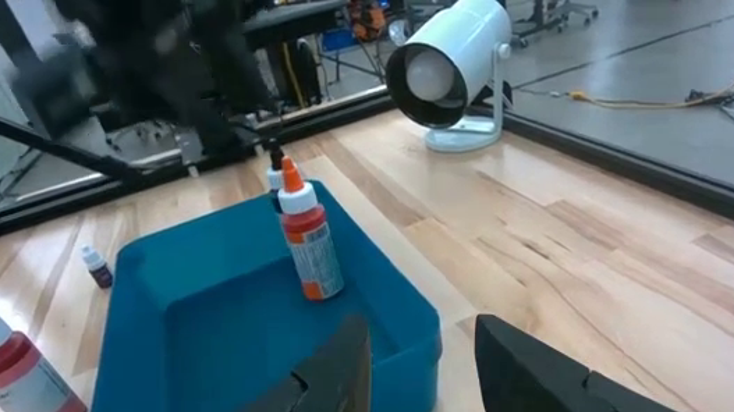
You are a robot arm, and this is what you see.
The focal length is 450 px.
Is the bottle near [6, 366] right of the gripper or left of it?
Easy: left.
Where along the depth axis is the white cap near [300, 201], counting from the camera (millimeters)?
Somewhere near 334 mm.
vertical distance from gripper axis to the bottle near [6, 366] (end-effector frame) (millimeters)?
107 mm down in the wrist view.
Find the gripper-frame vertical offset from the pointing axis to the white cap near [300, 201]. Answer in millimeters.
It's 26 mm down.
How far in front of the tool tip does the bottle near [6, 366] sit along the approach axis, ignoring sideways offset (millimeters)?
138 mm forward.
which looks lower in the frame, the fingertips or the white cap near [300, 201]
The fingertips are lower in the frame.
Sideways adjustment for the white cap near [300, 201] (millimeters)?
Maybe 70 mm to the left.
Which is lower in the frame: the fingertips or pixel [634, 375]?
Pixel [634, 375] is lower in the frame.
